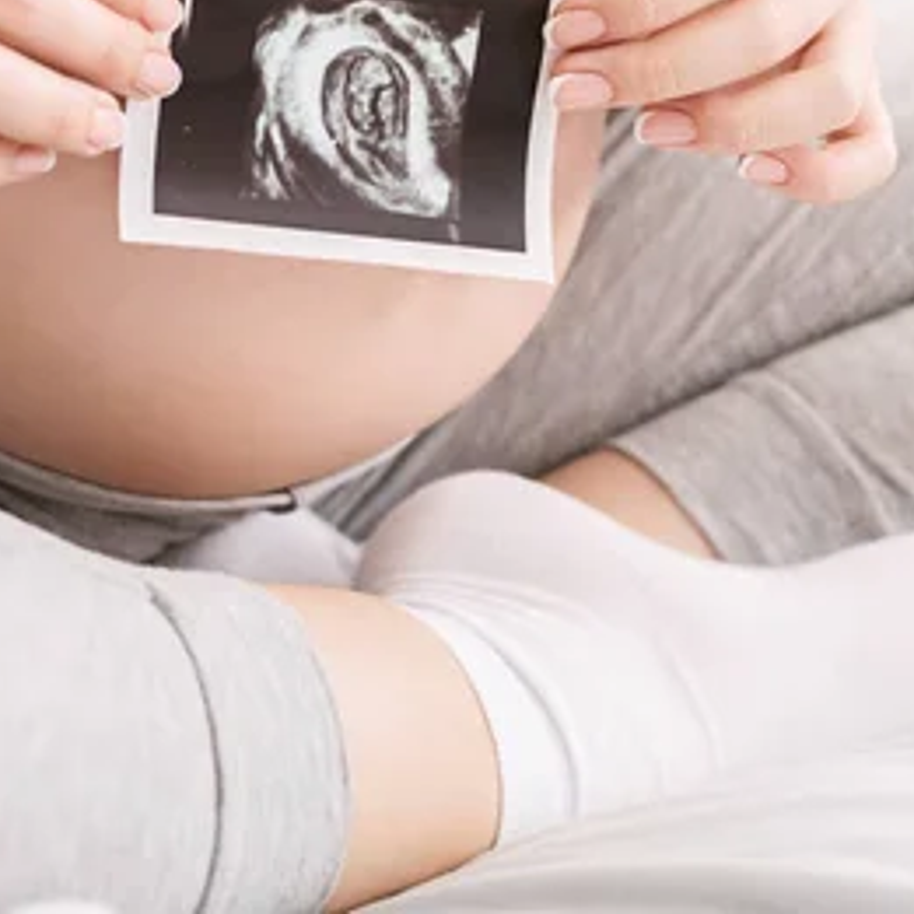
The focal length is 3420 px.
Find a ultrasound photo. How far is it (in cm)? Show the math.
Location: (348, 106)
Opposite edges: (138, 103), (555, 127)
Apparent size = sqrt((555 - 138)^2 + (127 - 103)^2) = 418 px
Real size: about 10.4 cm
Depth = focal length * real size / apparent size = 3420 * 10.4 / 418 = 85.1 cm
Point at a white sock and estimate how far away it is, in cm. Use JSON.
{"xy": [765, 642], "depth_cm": 90.1}
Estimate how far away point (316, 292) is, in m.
0.872
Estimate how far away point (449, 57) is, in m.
0.863
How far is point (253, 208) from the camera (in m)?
0.842
